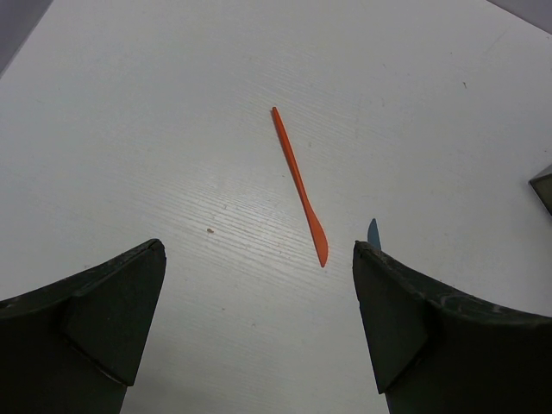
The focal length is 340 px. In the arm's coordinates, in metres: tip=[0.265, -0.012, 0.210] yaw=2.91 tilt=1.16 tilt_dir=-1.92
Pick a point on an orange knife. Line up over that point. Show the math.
Orange knife: at (300, 185)
Going straight down, the gripper lands at: (214, 278)
Gap right in the picture ~ 0.091 m
Gap up in the picture ~ 0.104 m
Picture right, in the arm's axes = (cos(yaw), sin(yaw)) = (cos(2.91), sin(2.91)) = (-0.973, 0.230)
Picture up, in the arm's axes = (-sin(yaw), cos(yaw)) = (-0.230, -0.973)
Move = gap right * picture right + gap up * picture up = 0.091 * (-0.973, 0.230) + 0.104 * (-0.230, -0.973) = (-0.112, -0.080) m
New position = tip + move = (0.265, -0.012) + (-0.112, -0.080) = (0.153, -0.092) m
Length of the move = sqrt((-0.112)**2 + (-0.080)**2) = 0.138 m
Lined up to begin with (within 0.02 m)? 0.138 >= 0.02, so no
